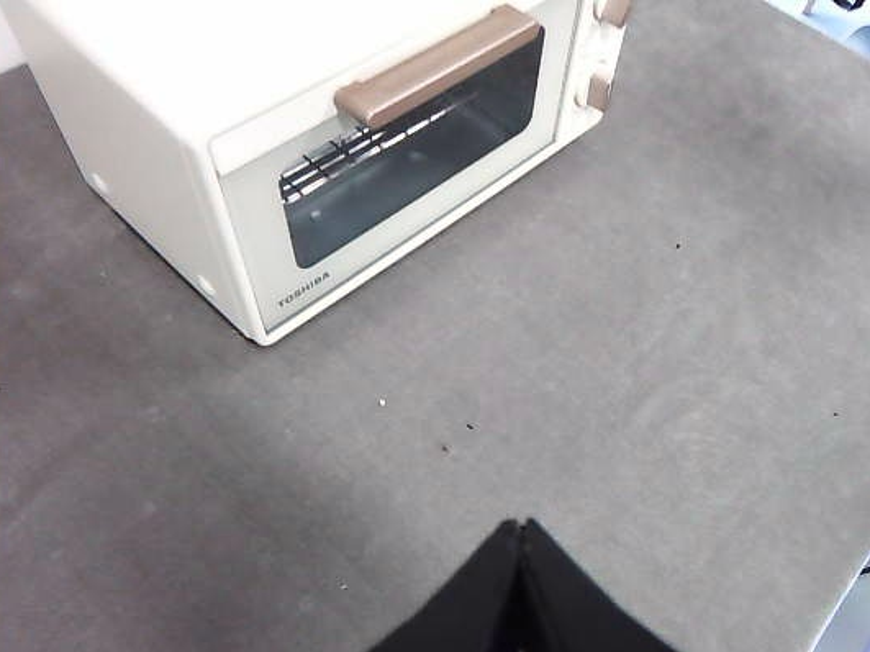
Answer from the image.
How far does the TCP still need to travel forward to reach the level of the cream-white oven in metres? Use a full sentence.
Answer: Only counting the approach direction, the cream-white oven is forward of the fingertip plane by 0.304 m.
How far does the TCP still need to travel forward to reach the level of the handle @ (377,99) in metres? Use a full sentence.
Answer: Only counting the approach direction, the handle @ (377,99) is forward of the fingertip plane by 0.317 m.
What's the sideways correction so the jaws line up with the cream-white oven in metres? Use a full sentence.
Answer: Taken left-right from the claw, the cream-white oven is located 0.122 m left.
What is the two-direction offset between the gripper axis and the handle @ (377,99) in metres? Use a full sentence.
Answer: Centering the claw on the handle @ (377,99) means moving it 0.075 m left and 0.079 m up.
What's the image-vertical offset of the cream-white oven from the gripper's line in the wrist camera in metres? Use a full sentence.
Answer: The up/down offset of the cream-white oven from the tool axis, in the end effector's frame, is 0.058 m up.
